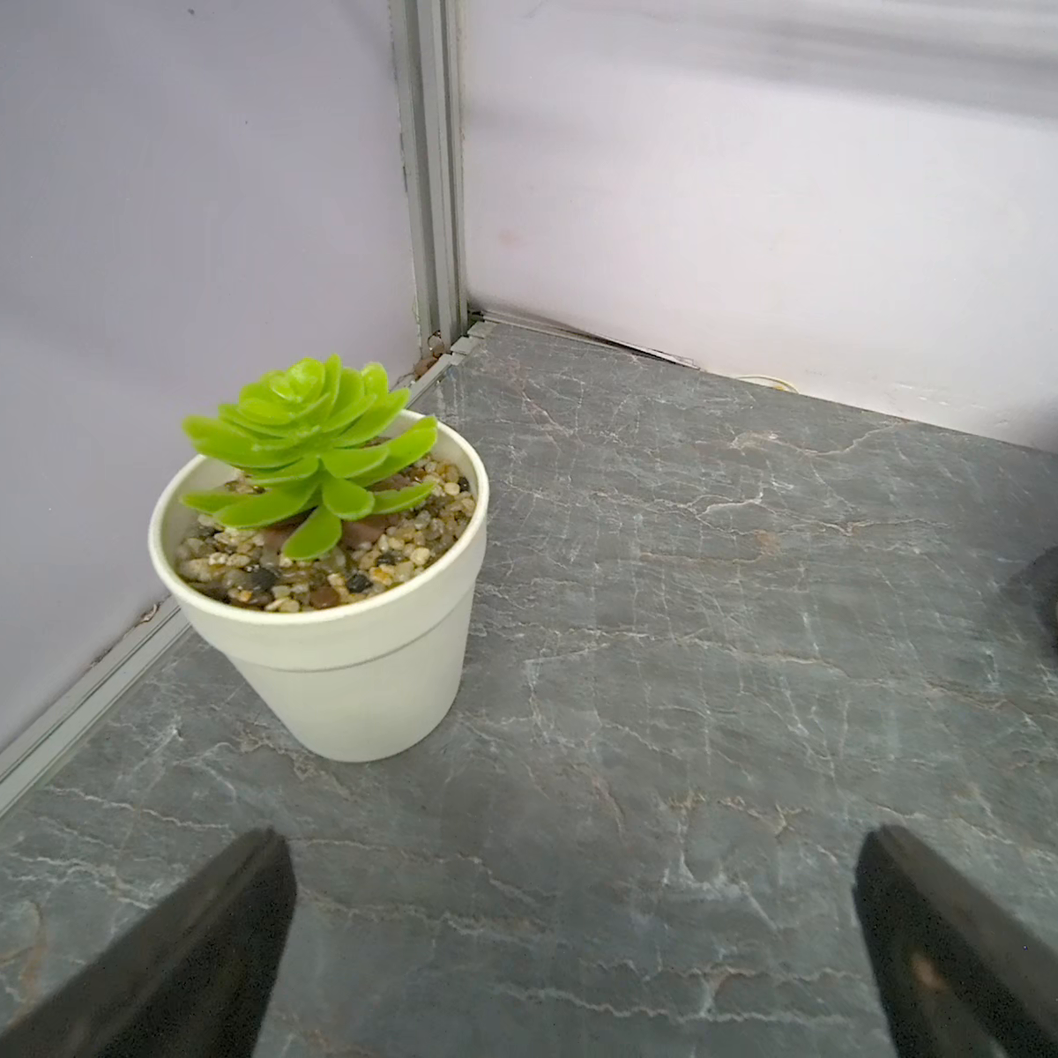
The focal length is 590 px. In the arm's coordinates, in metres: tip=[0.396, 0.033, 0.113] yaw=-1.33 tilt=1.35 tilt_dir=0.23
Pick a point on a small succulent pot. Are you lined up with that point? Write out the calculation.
Small succulent pot: pixel (353, 670)
Spot straight below the gripper: (536, 1033)
Error right in the image: about -0.054 m
Error up in the image: about 0.060 m
Image right, in the arm's axes = (cos(yaw), sin(yaw)) = (cos(-1.33), sin(-1.33)) = (0.238, -0.971)
Image up, in the arm's axes = (-sin(yaw), cos(yaw)) = (0.971, 0.238)
Move = error right * image right + error up * image up = -0.054 * (0.238, -0.971) + 0.060 * (0.971, 0.238) = (0.045, 0.067) m
Goal = tip + move = (0.396, 0.033) + (0.045, 0.067) = (0.441, 0.100) m
Length of the move = sqrt(0.045^2 + 0.067^2) = 0.081 m
Lined up (within 0.02 m)? 0.081 >= 0.02, so no
